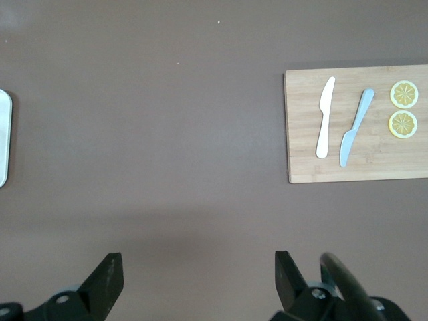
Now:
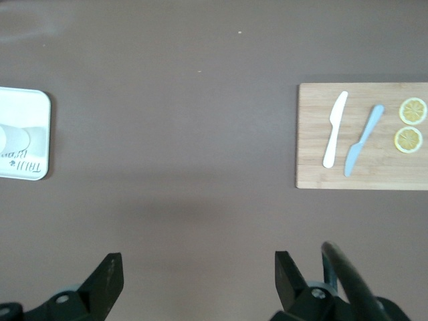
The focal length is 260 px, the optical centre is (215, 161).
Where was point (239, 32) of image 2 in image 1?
[218, 22]
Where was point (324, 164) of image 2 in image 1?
[318, 155]
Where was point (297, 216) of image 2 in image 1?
[293, 215]
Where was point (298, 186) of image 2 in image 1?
[292, 181]
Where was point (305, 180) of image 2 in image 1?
[299, 173]
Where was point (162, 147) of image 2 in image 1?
[140, 146]
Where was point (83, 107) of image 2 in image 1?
[50, 106]
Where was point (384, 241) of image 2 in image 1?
[390, 237]
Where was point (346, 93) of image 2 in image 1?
[333, 78]
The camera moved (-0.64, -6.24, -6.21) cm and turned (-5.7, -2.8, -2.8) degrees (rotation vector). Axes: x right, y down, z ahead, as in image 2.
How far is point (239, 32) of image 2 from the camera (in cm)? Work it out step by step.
In image 1: (218, 22)
Lens distortion: small
Corrected for the turn = (218, 22) rotated by (5.7, 2.8, 2.8) degrees = (239, -13)
Parallax in y = -13 − 32 = -45 px
Pixels from centre = -13 − 161 = -174 px
Depth = (focal length × move down − pixels from centre × move ahead) ÷ parallax = (260 × (-6.24) − (-174) × (-6.21)) ÷ (-45) = (-1622.4 − 1080.54) ÷ (-45) = -2702.94 ÷ (-45) = 60.1 cm
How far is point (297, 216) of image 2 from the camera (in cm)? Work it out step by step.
In image 1: (293, 215)
Lens distortion: small
Corrected for the turn = (293, 215) rotated by (5.7, 2.8, 2.8) degrees = (304, 193)
Parallax in y = 193 − 216 = -23 px
Pixels from centre = 193 − 161 = 32 px
Depth = (focal length × move down − pixels from centre × move ahead) ÷ parallax = (260 × (-6.24) − 32 × (-6.21)) ÷ (-23) = (-1622.4 − (-198.72)) ÷ (-23) = -1423.68 ÷ (-23) = 61.9 cm
